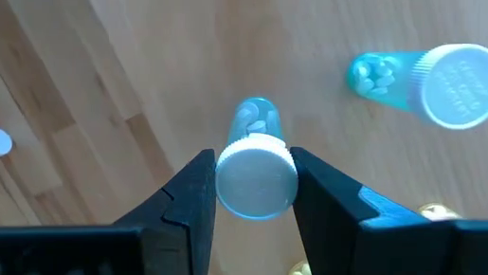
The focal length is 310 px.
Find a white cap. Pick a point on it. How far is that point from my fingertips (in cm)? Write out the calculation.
Where the fingertips would meet: pixel (255, 161), depth ~ 10.9 cm
White cap: pixel (459, 73), depth ~ 9.1 cm
Ahead = object depth - fingertip depth = 9.1 - 10.9 = -1.8 cm
Right of the fingertips ~ 5.9 cm
Down from the fingertips ~ -2.9 cm
Total distance = sqrt(ahead**2 + right**2 + down**2) = sqrt((-1.8)**2 + 5.9**2 + (-2.9)**2) = 6.8 cm
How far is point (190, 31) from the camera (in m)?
0.148
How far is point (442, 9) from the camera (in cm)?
15.0
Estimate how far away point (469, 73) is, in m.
0.091
